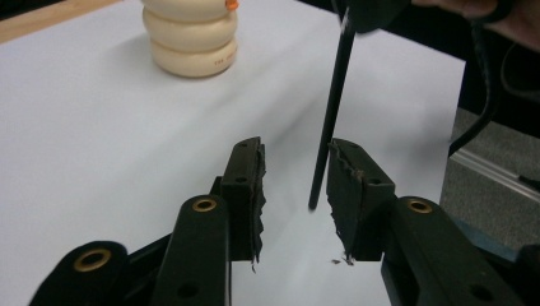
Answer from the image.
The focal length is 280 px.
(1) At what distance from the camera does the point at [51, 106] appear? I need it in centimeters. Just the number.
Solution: 27
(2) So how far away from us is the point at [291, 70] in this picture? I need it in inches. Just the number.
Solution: 14
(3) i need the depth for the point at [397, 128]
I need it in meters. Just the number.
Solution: 0.31
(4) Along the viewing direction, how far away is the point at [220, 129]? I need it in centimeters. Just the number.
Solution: 28
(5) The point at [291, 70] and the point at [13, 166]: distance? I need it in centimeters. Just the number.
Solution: 30
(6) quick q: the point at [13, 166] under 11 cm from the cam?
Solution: no
